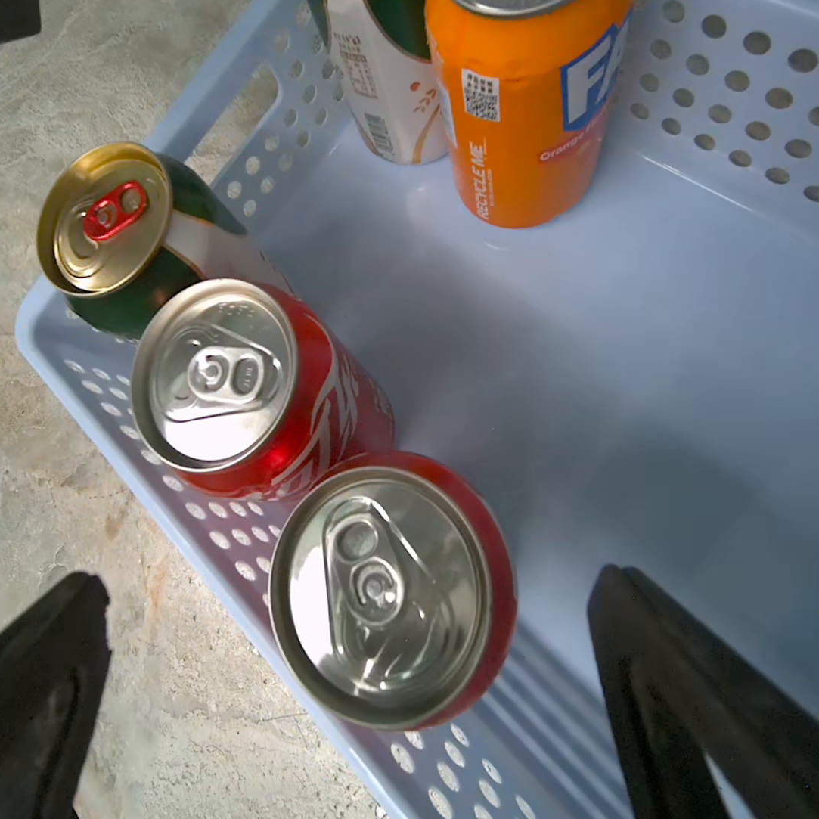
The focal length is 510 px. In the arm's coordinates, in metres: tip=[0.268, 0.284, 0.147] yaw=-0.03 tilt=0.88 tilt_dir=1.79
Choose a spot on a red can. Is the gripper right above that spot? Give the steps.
Red can: pixel (389, 595)
Going straight down, the gripper lands at: (375, 660)
Error right in the picture ≈ 0.004 m
Error up in the picture ≈ 0.013 m
Picture right, in the arm's axes = (cos(yaw), sin(yaw)) = (cos(-0.03), sin(-0.03)) = (1.000, -0.030)
Picture up, in the arm's axes = (-sin(yaw), cos(yaw)) = (0.030, 1.000)
Move = error right * picture right + error up * picture up = 0.004 * (1.000, -0.030) + 0.013 * (0.030, 1.000) = (0.004, 0.013) m
Goal = tip + move = (0.268, 0.284) + (0.004, 0.013) = (0.272, 0.297) m
Length of the move = sqrt(0.004^2 + 0.013^2) = 0.014 m
Lined up (within 0.02 m)? 0.014 < 0.02, so yes
